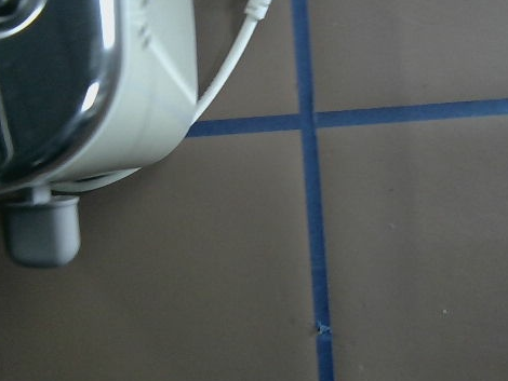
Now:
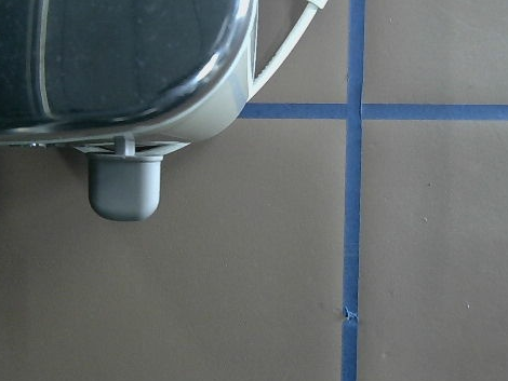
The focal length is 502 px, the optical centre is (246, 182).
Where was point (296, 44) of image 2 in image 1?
[242, 58]
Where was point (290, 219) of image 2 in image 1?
[251, 237]
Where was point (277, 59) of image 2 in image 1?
[221, 76]
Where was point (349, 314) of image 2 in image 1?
[322, 328]
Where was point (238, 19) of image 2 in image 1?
[102, 66]
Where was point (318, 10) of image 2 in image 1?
[258, 21]
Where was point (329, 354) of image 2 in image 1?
[304, 372]
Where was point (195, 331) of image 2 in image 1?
[165, 359]
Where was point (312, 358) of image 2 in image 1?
[287, 377]
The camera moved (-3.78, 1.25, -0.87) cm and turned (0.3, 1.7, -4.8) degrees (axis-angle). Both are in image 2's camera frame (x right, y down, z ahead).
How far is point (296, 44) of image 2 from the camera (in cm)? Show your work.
Same point in image 1: (242, 58)
Lens distortion: small
Corrected for the turn = (242, 58) rotated by (-0.3, -1.7, 4.8) degrees = (237, 60)
Shift in x = 237 - 296 = -59 px
Pixels from centre = 237 - 246 = -9 px
Depth = (focal length * move right - pixels from centre * move ahead) / shift = (502 * (-3.78) - (-9) * (-0.87)) / (-59) = (-1897.56 - 7.83) / (-59) = -1905.39 / (-59) = 32.3 cm
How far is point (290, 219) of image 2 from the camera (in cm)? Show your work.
Same point in image 1: (251, 237)
Lens distortion: small
Corrected for the turn = (251, 237) rotated by (-0.3, -1.7, 4.8) degrees = (231, 239)
Shift in x = 231 - 290 = -59 px
Pixels from centre = 231 - 246 = -15 px
Depth = (focal length * move right - pixels from centre * move ahead) / shift = (502 * (-3.78) - (-15) * (-0.87)) / (-59) = (-1897.56 - 13.05) / (-59) = -1910.61 / (-59) = 32.4 cm
